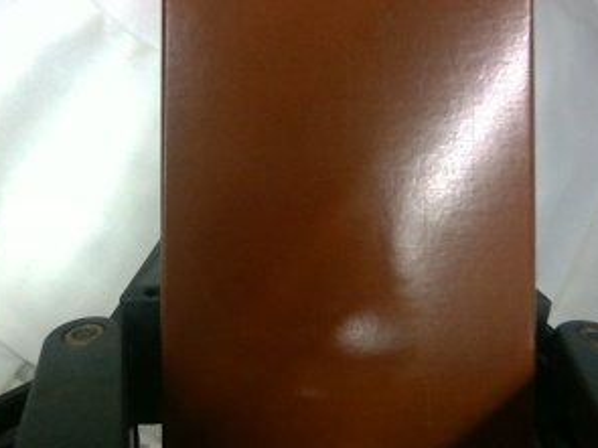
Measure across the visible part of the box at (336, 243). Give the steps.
True span ≈ 5.8 cm
Edge pixels: (163, 243), (534, 243)
Span in the image = 534 - 163 = 371 px
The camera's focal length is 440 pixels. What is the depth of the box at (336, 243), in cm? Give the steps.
Distance = focal length · true span / span in the image = 440 · 5.8 / 371 = 6.9 cm
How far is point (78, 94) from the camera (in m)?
0.200
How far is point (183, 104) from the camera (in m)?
0.070
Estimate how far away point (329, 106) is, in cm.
6.9
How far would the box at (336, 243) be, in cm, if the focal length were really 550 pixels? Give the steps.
Distance = focal length · true span / span in the image = 550 · 5.8 / 371 = 8.6 cm
